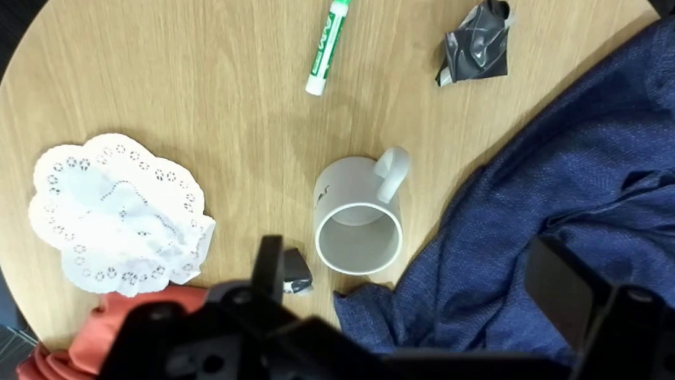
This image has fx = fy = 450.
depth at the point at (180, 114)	49.6 cm
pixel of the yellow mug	Yellow mug not visible
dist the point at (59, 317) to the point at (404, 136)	53.4 cm
